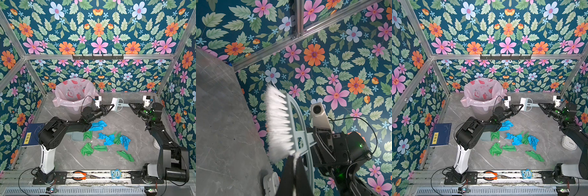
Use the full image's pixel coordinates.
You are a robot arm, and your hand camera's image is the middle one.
The breadth of the brush at (278, 125) is about twenty-two millimetres.
In this image, the depth of the brush at (278, 125) is roughly ninety-eight millimetres.
